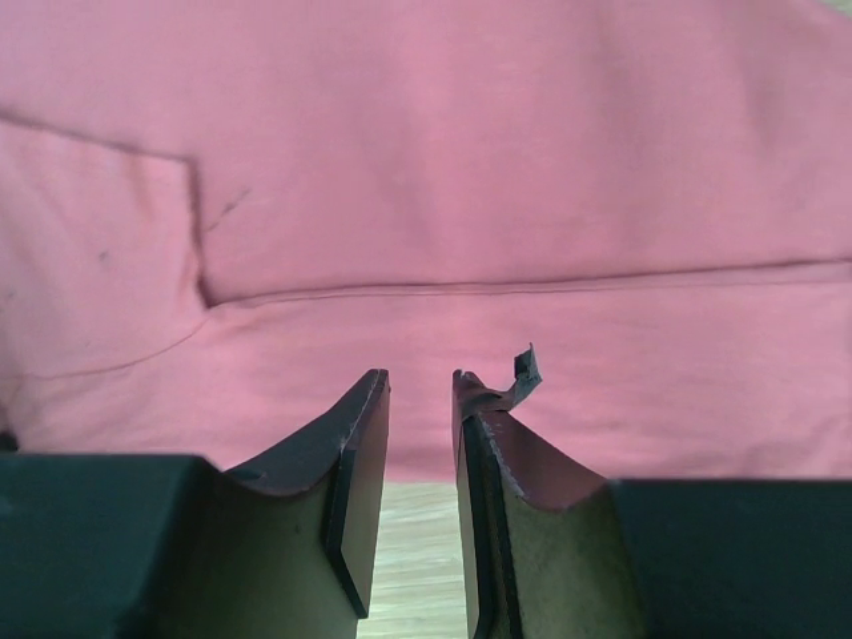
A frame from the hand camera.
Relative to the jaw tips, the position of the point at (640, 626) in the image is lower.
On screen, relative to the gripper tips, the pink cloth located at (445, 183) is higher.
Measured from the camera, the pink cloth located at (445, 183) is 12 inches away.
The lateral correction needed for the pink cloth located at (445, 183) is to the right.
